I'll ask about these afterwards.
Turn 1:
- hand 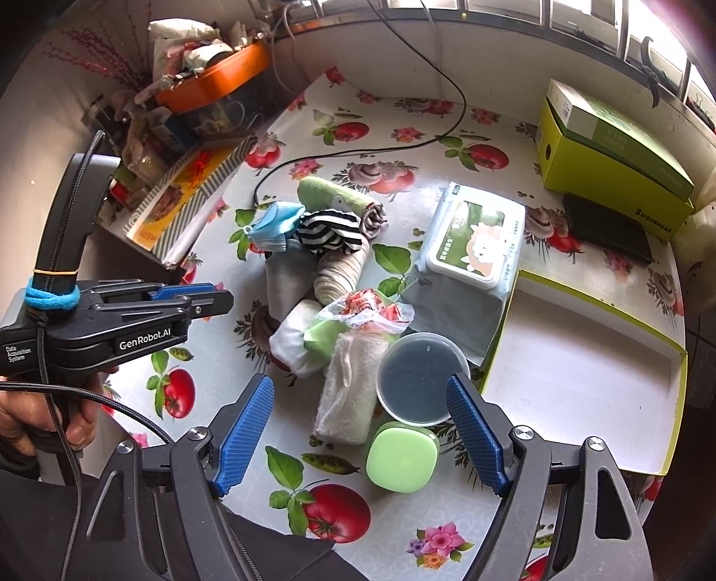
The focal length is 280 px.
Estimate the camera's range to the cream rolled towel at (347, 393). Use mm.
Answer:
217
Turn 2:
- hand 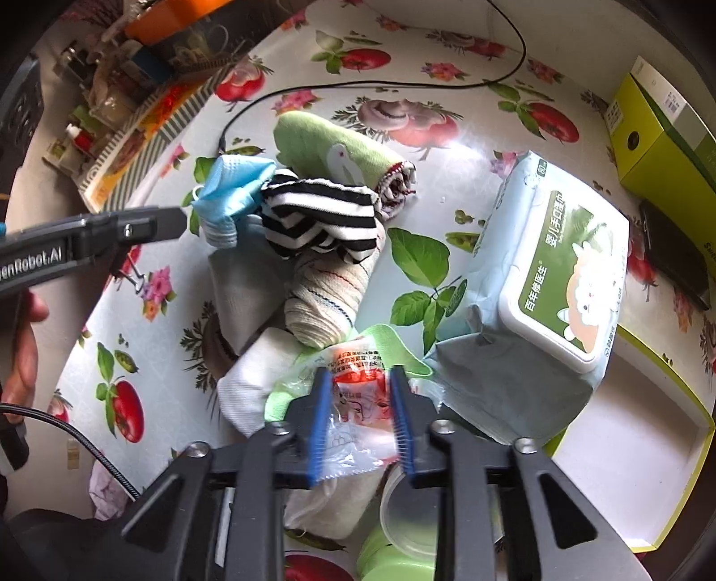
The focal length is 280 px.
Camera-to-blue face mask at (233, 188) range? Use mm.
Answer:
128
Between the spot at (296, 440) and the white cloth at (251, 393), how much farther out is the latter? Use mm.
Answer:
67
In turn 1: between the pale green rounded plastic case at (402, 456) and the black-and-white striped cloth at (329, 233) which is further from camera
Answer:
black-and-white striped cloth
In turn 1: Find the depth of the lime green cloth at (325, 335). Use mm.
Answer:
233
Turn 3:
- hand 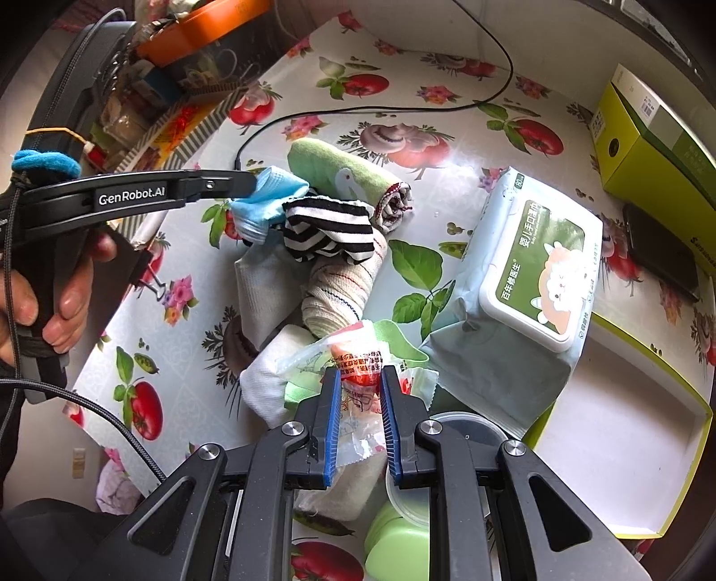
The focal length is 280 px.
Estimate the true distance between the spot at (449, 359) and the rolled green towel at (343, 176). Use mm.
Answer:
149
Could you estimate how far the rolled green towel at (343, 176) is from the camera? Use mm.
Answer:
191
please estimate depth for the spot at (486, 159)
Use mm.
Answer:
233
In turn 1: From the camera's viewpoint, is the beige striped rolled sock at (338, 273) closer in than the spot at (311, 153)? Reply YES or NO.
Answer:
YES
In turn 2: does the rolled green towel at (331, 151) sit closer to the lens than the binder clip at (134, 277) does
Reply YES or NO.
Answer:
YES
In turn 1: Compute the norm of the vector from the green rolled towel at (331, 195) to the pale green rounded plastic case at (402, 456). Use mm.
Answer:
269
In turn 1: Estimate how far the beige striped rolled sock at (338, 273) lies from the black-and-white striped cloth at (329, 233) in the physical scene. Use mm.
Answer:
40
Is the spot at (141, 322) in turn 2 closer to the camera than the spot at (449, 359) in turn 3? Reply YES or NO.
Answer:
NO
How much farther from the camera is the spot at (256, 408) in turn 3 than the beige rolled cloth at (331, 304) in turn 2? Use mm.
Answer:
29
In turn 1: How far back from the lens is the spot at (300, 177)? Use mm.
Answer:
400
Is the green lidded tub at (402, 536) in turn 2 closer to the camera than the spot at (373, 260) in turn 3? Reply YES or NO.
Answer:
YES
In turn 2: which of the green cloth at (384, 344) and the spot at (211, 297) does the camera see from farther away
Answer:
spot at (211, 297)
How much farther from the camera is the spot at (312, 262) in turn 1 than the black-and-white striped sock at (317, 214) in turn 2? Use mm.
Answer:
181
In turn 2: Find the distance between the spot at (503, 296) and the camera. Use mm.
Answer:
108
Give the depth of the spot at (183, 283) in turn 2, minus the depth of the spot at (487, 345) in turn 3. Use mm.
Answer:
72
